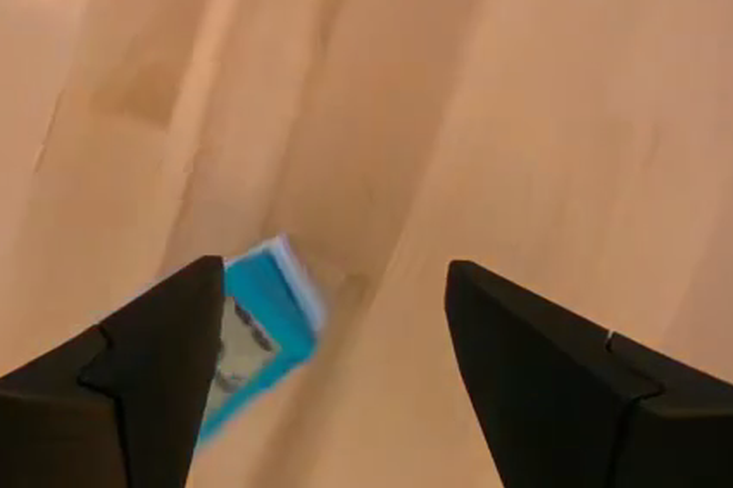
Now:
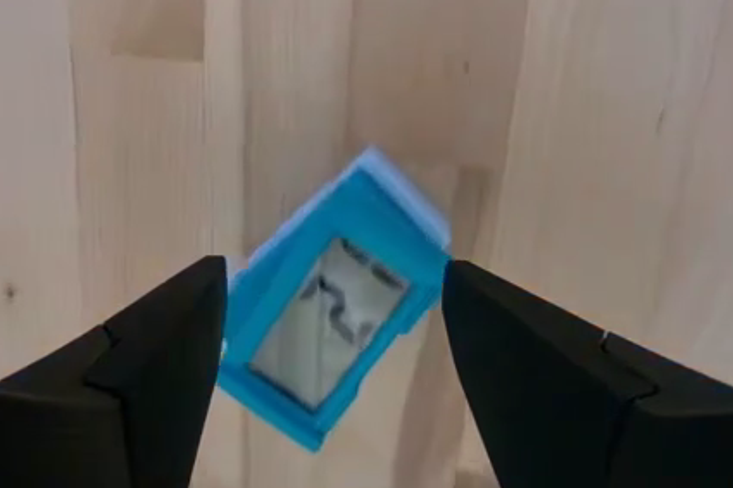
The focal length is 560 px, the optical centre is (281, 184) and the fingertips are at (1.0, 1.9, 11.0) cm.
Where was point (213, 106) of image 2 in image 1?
[163, 167]
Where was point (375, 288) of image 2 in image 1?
[251, 348]
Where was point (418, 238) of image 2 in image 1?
[297, 317]
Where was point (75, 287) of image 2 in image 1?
out of view
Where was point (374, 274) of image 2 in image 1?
[253, 336]
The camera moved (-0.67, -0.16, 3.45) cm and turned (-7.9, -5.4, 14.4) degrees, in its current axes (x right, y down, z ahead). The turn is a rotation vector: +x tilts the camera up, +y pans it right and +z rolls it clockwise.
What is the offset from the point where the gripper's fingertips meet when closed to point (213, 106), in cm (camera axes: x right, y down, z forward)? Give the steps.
Same point in image 1: (163, 167)
Lens distortion: small
Corrected for the turn = (163, 167) rotated by (7.9, 5.4, -14.4) degrees = (206, 114)
Disparity in y = 114 - 106 = 8 px, too small to triangulate
Estimated depth ≈ 17.9 cm
Right of the camera = (x - centre x) * depth / focal length = (213 - 281) * 17.9 / 560 = -2.2 cm
Down from the camera = (y - centre y) * depth / focal length = (106 - 184) * 17.9 / 560 = -2.5 cm
From the fingertips = (right, down, depth) - fingertips = (-2.2, -2.5, 17.9) - (1.0, 1.9, 11.0) = (-3.2, -4.4, 6.9) cm
If I closed now, would that point be between the fingertips? no
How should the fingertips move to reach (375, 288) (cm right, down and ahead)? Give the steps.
Same point in image 1: (251, 348)
Lens distortion: small
Corrected for the turn = (251, 348) rotated by (7.9, 5.4, -14.4) degrees = (335, 264)
Disparity in x = 335 - 375 = -40 px
Pixels from centre = 335 - 281 = 54 px
Depth = (focal length * move right - pixels from centre * move ahead) / disparity = (560 * (-0.67) - 54 * 3.45) / (-40) = (-375.2 - 186.3) / (-40) = -561.5 / (-40) = 14.0 cm
Right of the camera = (x - centre x) * depth / focal length = (375 - 281) * 14.0 / 560 = 2.4 cm
Down from the camera = (y - centre y) * depth / focal length = (288 - 184) * 14.0 / 560 = 2.6 cm
From the fingertips = (right, down, depth) - fingertips = (2.4, 2.6, 14.0) - (1.0, 1.9, 11.0) = (1.4, 0.7, 3.0) cm
If I closed now, would that point be between the fingertips? no
